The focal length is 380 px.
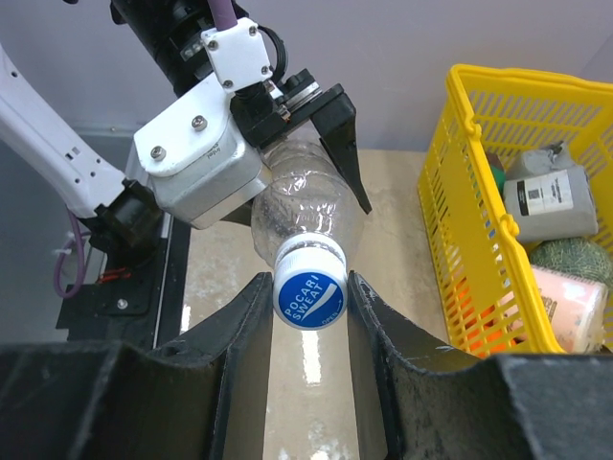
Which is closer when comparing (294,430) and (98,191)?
(294,430)

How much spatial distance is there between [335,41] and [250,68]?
1.860 feet

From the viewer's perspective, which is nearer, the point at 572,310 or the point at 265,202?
the point at 265,202

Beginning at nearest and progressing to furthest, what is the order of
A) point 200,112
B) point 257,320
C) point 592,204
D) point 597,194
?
point 257,320, point 200,112, point 592,204, point 597,194

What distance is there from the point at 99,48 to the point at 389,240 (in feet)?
1.886

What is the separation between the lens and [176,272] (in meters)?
0.578

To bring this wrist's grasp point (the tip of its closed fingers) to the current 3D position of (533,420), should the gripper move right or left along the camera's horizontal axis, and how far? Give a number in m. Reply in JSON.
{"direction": "right", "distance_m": 0.019}

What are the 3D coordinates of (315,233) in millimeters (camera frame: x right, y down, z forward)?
(1, -1, 160)

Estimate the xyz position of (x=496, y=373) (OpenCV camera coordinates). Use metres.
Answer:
(0.016, 0.012, 0.033)

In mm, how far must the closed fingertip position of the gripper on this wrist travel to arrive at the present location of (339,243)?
32

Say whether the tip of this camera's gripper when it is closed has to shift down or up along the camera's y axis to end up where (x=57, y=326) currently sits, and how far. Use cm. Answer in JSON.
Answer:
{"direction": "down", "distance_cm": 10.5}

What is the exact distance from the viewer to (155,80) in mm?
657

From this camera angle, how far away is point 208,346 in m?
0.076

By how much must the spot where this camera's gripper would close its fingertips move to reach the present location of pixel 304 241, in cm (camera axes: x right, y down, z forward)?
(-0.3, -1.5, 0.3)

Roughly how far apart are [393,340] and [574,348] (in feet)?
1.618

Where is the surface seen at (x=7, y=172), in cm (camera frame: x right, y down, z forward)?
(-51.9, -10.8, 62.9)

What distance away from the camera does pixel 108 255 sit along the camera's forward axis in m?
0.559

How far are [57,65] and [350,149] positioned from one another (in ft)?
2.092

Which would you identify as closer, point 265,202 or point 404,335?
point 404,335

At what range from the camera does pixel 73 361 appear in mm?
34

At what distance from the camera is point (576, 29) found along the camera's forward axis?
634 millimetres

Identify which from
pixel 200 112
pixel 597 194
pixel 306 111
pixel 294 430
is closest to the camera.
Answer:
pixel 294 430

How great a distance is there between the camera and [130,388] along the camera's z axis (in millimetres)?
33

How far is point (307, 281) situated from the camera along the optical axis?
0.135 m

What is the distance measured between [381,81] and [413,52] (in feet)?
0.242

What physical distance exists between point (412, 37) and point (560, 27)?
254 millimetres

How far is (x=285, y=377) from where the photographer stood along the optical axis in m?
0.048
